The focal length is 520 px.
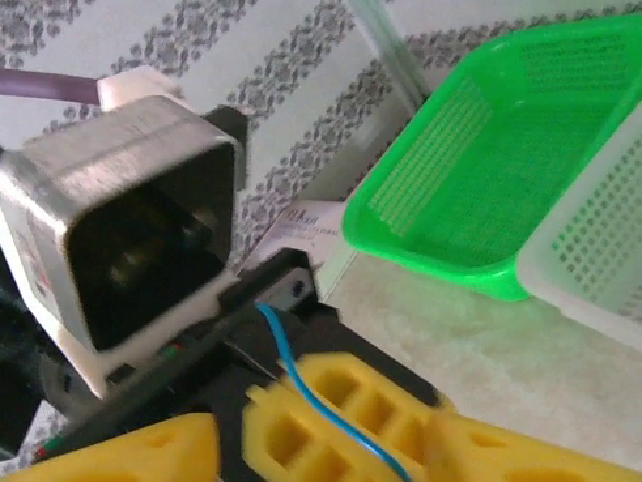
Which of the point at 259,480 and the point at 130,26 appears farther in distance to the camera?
the point at 130,26

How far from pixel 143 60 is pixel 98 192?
66.6 centimetres

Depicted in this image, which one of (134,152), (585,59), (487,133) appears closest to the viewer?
(134,152)

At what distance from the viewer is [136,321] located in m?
0.118

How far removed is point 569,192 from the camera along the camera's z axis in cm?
44.2

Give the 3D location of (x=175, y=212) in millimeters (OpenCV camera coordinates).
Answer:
(-30, -6, 107)

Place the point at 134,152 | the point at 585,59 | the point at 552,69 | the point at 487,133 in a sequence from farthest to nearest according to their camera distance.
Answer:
the point at 487,133, the point at 552,69, the point at 585,59, the point at 134,152

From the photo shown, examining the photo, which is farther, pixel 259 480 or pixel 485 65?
pixel 485 65

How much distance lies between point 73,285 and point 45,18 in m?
0.646

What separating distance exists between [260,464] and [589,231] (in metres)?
0.425

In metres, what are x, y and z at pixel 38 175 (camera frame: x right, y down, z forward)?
(-0.049, -0.011, 0.088)

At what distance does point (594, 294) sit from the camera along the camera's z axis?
1.506 feet

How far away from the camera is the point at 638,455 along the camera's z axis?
382mm

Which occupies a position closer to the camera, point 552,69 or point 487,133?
point 552,69

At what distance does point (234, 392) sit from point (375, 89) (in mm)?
845

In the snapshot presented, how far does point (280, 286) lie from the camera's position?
0.539 ft

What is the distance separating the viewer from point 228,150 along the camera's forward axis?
0.354 ft

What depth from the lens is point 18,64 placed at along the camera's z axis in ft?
1.982

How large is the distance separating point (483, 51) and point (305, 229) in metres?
0.350

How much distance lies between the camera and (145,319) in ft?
0.394

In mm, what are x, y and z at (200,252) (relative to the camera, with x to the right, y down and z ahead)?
(-29, 3, 124)

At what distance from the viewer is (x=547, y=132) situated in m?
0.660

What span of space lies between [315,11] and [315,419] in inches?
31.32
